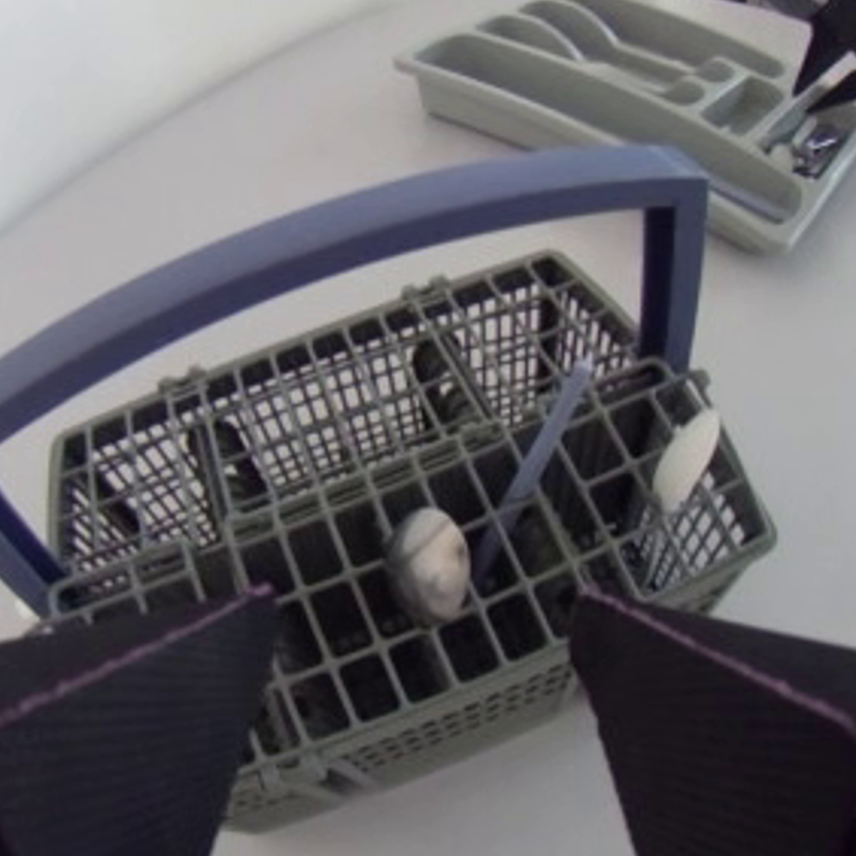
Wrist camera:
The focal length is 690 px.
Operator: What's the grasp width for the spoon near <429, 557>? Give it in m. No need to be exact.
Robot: Around 0.02 meters, I'd say.
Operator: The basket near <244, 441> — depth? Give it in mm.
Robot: Roughly 243 millimeters.
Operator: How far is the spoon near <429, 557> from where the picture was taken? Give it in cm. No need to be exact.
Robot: 18 centimeters.
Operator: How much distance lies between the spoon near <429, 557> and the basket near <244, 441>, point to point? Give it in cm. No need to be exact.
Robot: It's about 10 centimeters.
